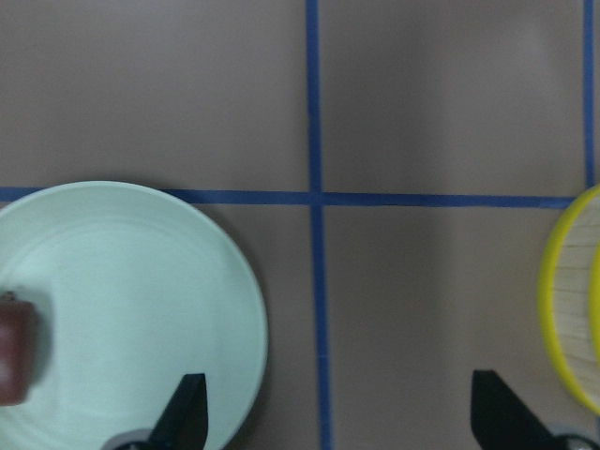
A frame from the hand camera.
### Camera distance of the spot at pixel x=80, y=320 in cm?
28.9

### How far off is the spot at pixel x=397, y=405 from whoever took this picture in cm?
33.0

### How far do you reckon the spot at pixel x=397, y=405 is from the spot at pixel x=178, y=248 in cm?
20.2

### Taking 69 cm as the threshold, is the spot at pixel x=469, y=22 beyond it from the camera?
No

